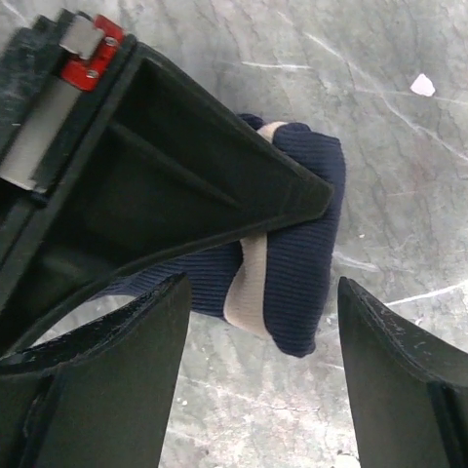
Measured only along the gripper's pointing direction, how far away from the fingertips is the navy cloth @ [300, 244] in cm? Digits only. 1.7
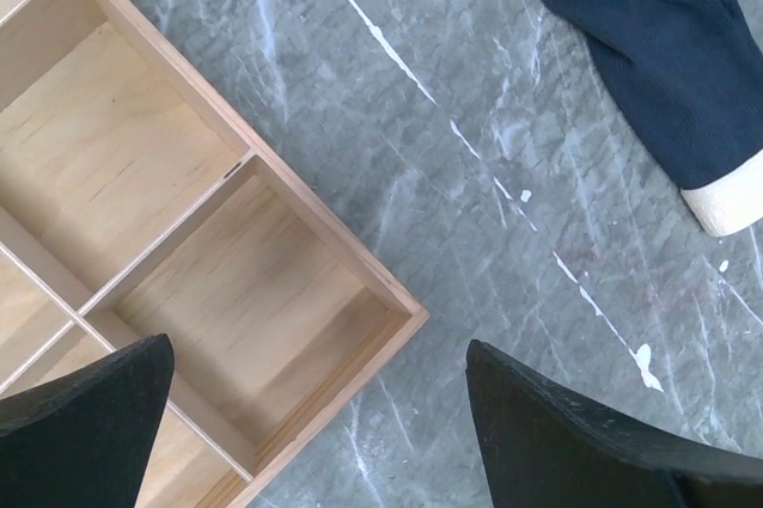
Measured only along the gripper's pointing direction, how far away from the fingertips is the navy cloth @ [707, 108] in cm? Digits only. 18.6
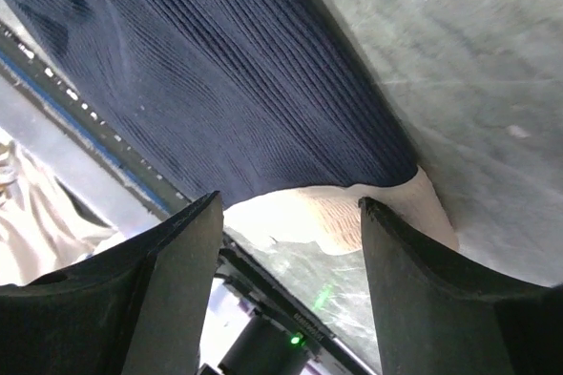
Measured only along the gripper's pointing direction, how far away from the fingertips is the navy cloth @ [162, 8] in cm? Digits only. 3.0
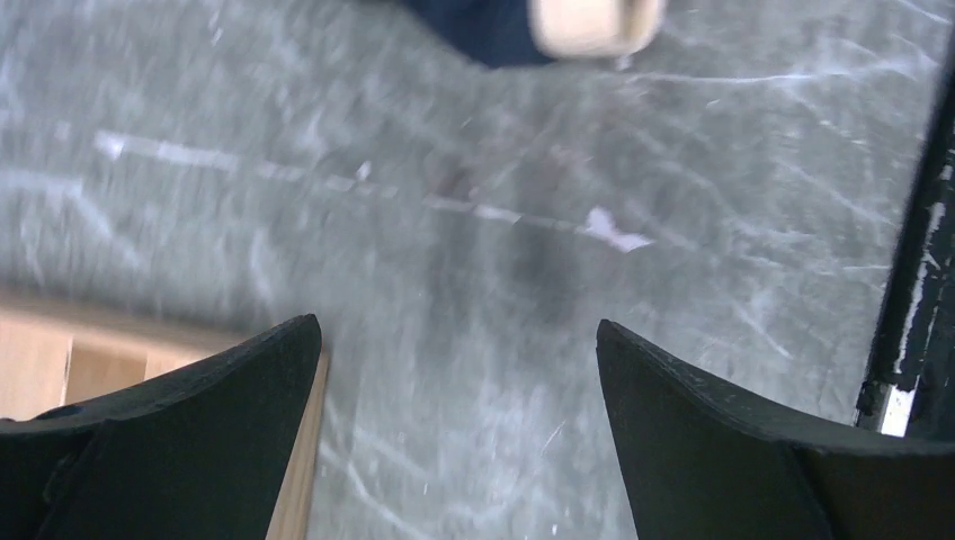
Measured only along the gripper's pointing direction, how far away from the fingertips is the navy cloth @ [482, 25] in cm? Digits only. 16.3
